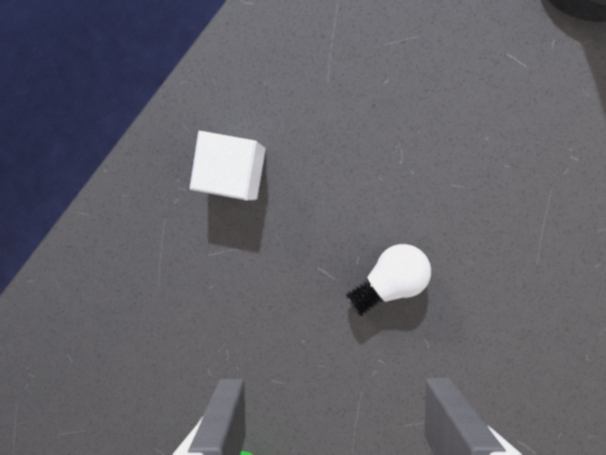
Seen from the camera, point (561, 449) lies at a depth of 9.4 inches.
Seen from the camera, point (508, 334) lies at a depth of 9.3 inches.
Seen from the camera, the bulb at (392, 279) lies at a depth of 8.3 inches.
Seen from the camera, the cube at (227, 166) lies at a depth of 8.1 inches.
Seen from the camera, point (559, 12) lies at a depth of 8.6 inches.
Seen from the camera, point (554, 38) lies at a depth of 8.6 inches.
